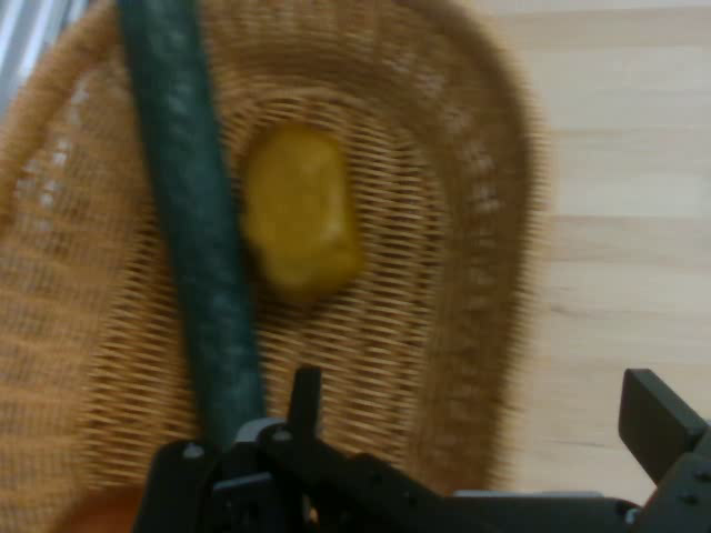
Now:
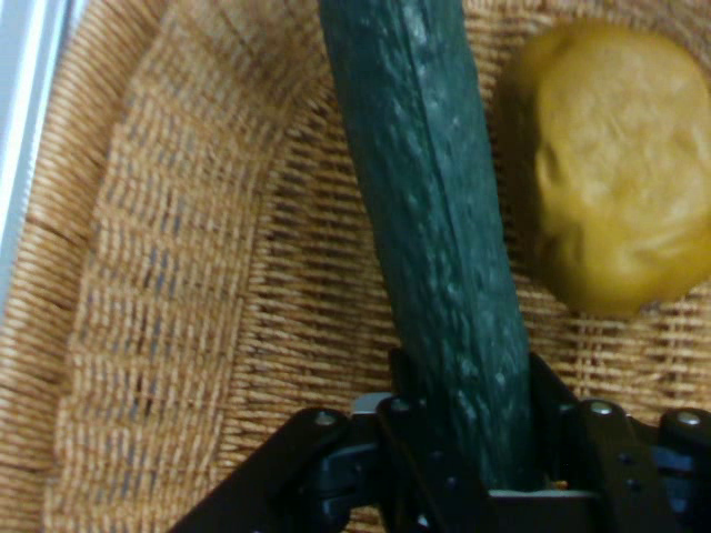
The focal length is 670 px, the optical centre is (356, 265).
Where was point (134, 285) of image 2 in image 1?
[40, 252]
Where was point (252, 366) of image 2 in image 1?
[117, 315]
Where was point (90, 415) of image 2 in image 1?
out of view
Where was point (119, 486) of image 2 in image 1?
[14, 376]
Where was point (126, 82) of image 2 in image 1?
[47, 124]
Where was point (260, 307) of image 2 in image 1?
[129, 276]
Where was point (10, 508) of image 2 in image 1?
out of view
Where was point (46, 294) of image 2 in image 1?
out of view
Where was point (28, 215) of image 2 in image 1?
out of view
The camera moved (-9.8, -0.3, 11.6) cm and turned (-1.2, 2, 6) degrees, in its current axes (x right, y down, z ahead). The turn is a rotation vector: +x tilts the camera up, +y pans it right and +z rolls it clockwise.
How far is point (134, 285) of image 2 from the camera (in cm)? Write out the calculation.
Match in image 1: (40, 252)
Lens distortion: small
Corrected for the turn = (40, 252) rotated by (1.2, -2, -6) degrees = (11, 273)
Parallax in x = 11 - 134 = -123 px
Pixels from centre = 11 - 356 = -345 px
Depth = (focal length * move right - pixels from centre * move ahead) / parallax = (670 * (-9.8) - (-345) * 11.6) / (-123) = (-6566 - (-4002)) / (-123) = -2564 / (-123) = 20.8 cm
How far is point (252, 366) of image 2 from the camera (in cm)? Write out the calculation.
Match in image 1: (117, 315)
Lens distortion: small
Corrected for the turn = (117, 315) rotated by (1.2, -2, -6) degrees = (97, 328)
Parallax in x = 97 - 252 = -155 px
Pixels from centre = 97 - 356 = -259 px
Depth = (focal length * move right - pixels from centre * move ahead) / parallax = (670 * (-9.8) - (-259) * 11.6) / (-155) = (-6566 - (-3004.4)) / (-155) = -3561.6 / (-155) = 23.0 cm
